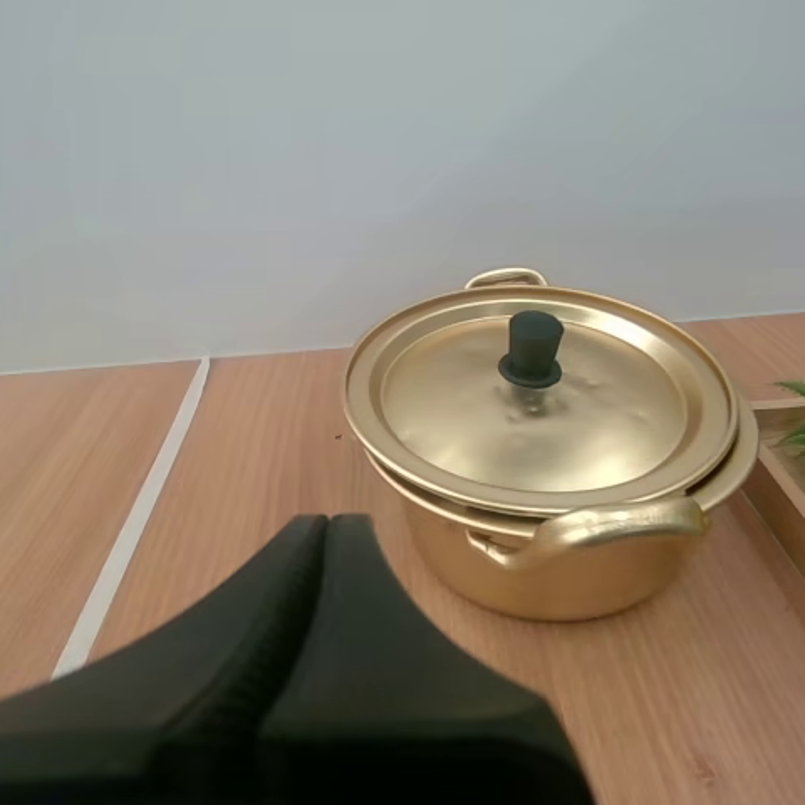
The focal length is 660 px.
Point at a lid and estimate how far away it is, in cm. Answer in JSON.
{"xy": [462, 401], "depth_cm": 28.3}
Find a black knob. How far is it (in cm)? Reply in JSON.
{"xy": [529, 368], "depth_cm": 28.0}
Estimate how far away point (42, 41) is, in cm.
37.8
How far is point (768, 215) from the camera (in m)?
0.452
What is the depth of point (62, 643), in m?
0.280
